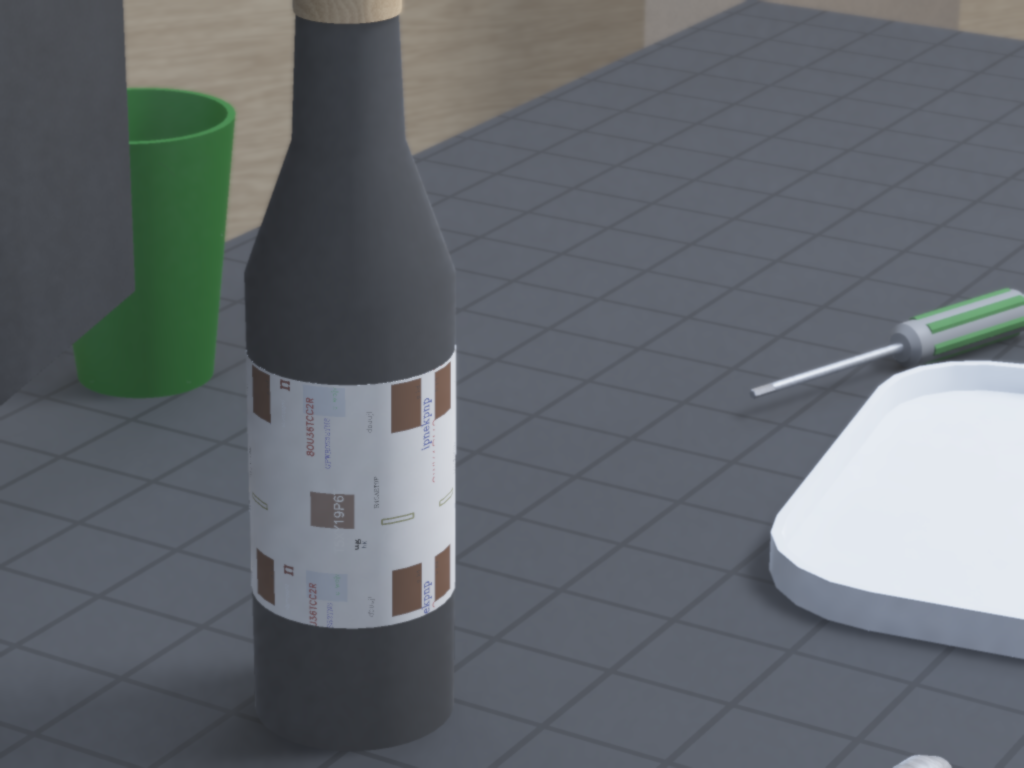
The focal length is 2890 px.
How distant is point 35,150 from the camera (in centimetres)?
82.8

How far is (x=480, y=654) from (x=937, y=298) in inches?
14.96

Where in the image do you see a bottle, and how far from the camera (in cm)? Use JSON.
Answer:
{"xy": [351, 406], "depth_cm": 80.3}

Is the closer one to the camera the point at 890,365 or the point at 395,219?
the point at 395,219

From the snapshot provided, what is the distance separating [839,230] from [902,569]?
14.18 inches

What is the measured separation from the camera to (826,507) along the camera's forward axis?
1001 mm

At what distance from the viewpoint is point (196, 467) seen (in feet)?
3.398

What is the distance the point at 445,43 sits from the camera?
360.0 cm

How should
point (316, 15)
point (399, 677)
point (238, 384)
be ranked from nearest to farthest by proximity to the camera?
point (316, 15) → point (399, 677) → point (238, 384)

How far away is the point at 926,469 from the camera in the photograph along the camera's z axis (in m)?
1.033

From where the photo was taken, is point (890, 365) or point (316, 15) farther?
point (890, 365)

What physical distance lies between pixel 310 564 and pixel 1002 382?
0.375 metres

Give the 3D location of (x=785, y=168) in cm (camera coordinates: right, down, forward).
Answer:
(13.0, -10.3, 137.6)

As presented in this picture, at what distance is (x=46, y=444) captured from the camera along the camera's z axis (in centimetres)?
105.4

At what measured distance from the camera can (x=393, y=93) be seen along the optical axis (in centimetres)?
79.2

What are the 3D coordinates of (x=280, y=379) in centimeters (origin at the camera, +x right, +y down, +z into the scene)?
(-6.5, -0.1, 80.7)

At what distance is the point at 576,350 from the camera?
1148 mm

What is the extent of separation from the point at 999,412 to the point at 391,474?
0.347 meters
